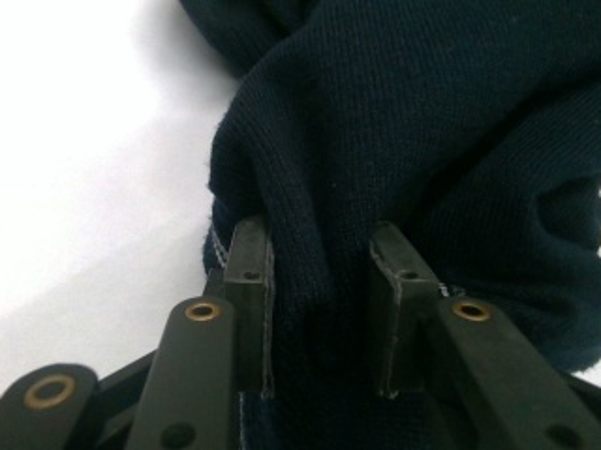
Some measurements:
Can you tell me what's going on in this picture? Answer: A black gripper has its two fingers on either side of a bunched-up piece of dark navy ribbed fabric lying on a white surface.
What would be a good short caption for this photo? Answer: Gripper fingers around dark knit fabric
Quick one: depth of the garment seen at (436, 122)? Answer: Looks like 0.095 m.
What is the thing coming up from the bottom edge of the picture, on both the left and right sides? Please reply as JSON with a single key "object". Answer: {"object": "robot gripper"}
